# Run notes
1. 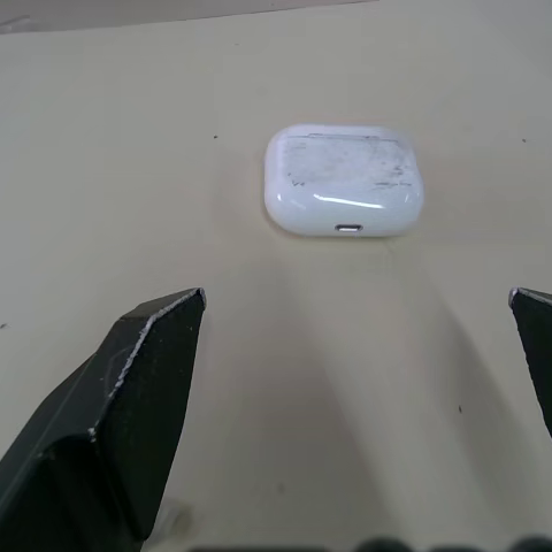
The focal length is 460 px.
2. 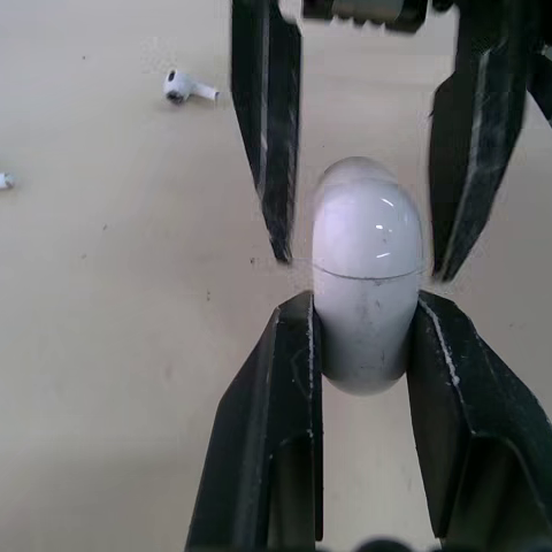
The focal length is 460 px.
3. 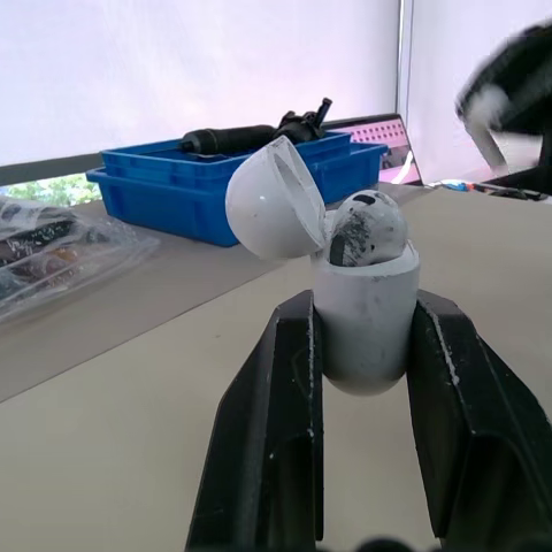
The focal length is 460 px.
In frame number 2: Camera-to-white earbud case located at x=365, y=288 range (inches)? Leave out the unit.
2.9
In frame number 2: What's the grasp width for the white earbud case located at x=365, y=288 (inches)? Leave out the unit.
0.8
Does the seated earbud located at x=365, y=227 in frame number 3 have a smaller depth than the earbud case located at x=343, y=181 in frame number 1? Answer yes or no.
yes
